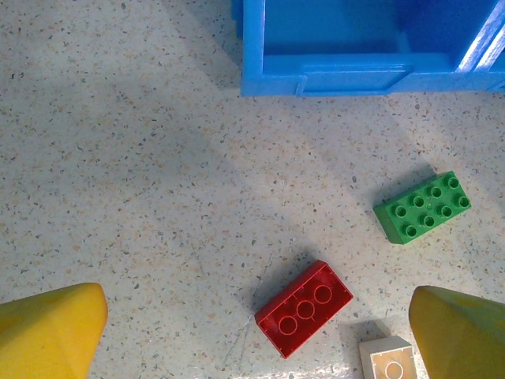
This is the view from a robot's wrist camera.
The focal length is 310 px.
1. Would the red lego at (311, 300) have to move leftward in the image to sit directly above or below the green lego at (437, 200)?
No.
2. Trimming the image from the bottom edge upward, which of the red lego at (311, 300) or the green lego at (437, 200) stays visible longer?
The green lego.
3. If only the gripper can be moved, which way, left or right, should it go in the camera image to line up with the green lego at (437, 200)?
Right.
